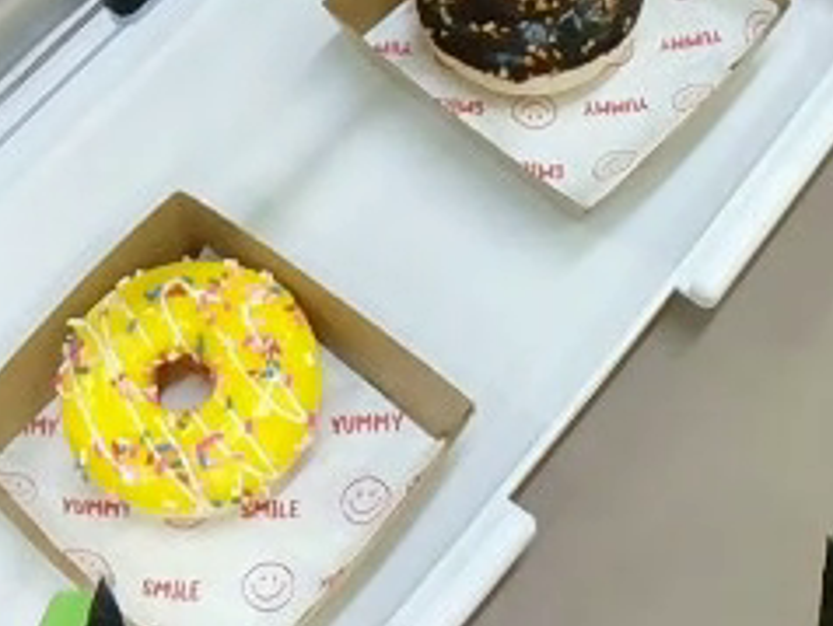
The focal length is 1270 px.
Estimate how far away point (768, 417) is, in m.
0.446
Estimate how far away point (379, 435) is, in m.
0.445
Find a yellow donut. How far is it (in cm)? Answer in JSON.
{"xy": [225, 323], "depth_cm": 43.3}
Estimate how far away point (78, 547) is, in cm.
42.0
